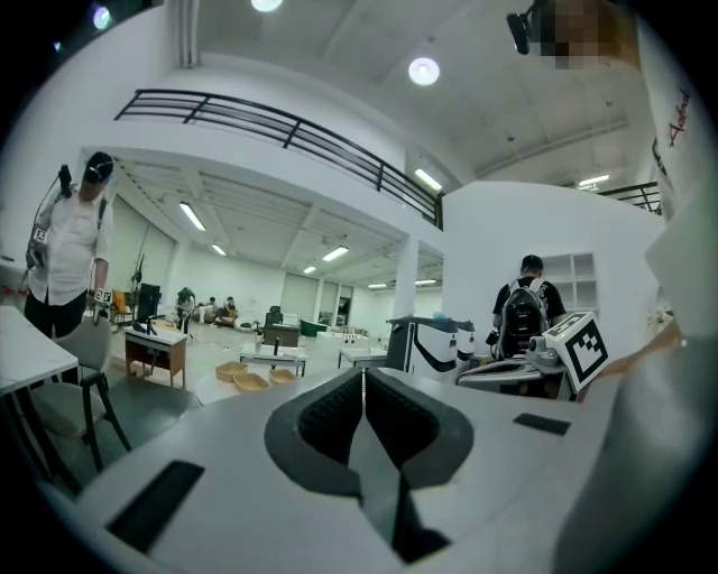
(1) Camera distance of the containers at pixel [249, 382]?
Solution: It's 0.619 m away.
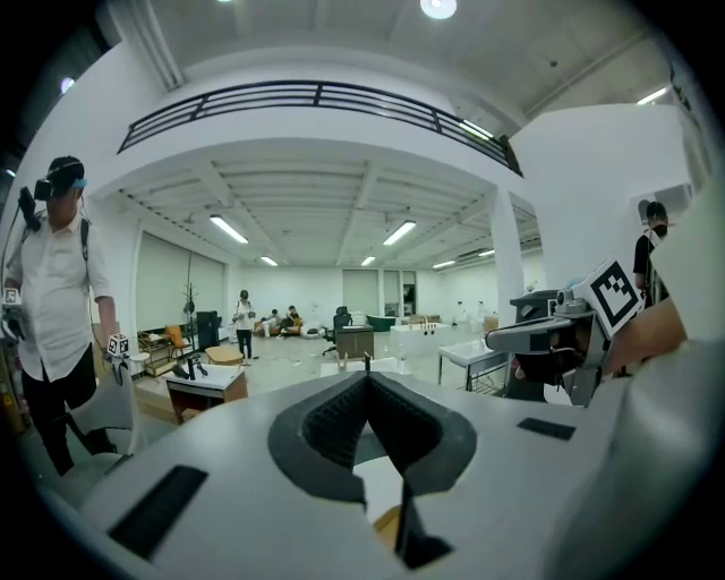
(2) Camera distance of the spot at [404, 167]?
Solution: It's 1.474 m away.
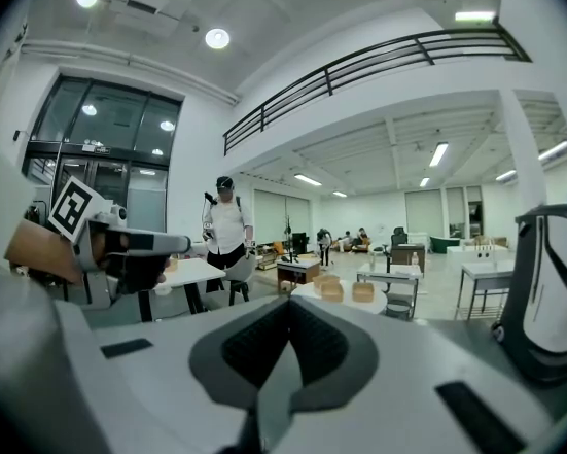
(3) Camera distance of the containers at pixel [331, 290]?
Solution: It's 0.830 m away.
